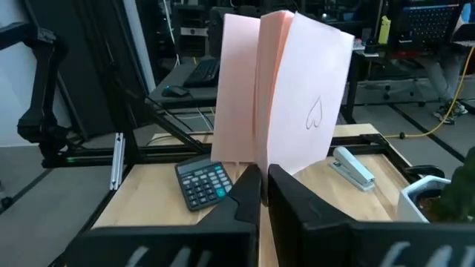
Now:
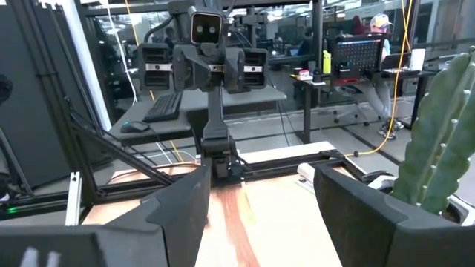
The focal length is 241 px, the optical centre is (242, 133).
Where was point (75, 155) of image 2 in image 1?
[119, 117]
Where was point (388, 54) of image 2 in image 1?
[465, 22]
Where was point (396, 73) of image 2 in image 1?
[471, 47]
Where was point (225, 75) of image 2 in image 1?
moved
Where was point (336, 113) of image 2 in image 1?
[388, 89]
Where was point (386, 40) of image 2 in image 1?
[467, 5]
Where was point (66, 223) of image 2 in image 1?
[111, 178]
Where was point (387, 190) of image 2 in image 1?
[432, 194]
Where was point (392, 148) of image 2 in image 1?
[447, 134]
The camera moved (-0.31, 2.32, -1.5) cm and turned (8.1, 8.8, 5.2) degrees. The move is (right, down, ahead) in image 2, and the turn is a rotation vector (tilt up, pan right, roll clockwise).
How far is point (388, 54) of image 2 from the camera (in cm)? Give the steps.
Match in image 1: (465, 22)
Lens distortion: small
With the camera's turn undone = (465, 22) rotated by (-8.1, -8.8, -5.2) degrees = (388, 56)
Disparity in y = 56 - 54 = 2 px, too small to triangulate
Depth by eye ~ 233.1 cm
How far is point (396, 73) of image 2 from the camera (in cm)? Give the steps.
Match in image 1: (471, 47)
Lens distortion: small
With the camera's turn undone = (471, 47) rotated by (-8.1, -8.8, -5.2) degrees = (396, 76)
Disparity in y = 76 - 73 = 3 px, too small to triangulate
Depth by eye ~ 230.5 cm
